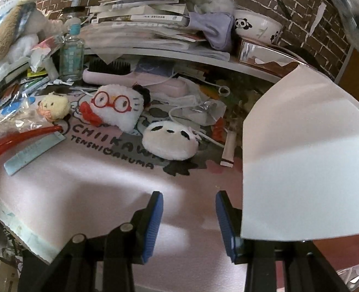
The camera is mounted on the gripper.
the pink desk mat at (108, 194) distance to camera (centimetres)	13.1
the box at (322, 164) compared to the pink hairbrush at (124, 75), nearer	box
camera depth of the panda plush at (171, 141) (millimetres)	161
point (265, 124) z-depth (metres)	0.083
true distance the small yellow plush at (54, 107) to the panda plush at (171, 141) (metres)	0.152
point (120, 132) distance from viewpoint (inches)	7.6
